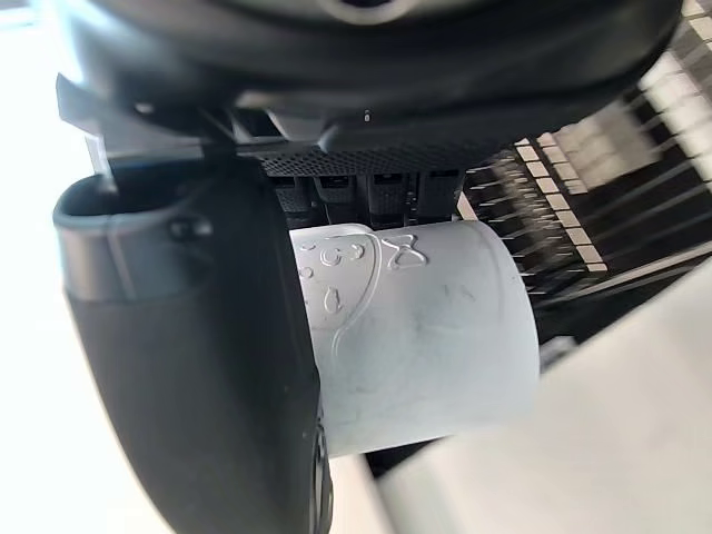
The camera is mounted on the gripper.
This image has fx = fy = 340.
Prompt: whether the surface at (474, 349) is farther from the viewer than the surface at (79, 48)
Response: yes

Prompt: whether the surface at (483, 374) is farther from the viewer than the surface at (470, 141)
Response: yes

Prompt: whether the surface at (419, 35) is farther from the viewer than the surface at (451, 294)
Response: no

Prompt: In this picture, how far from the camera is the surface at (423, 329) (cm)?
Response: 9.1 cm

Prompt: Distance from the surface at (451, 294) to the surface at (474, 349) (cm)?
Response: 1.6 cm

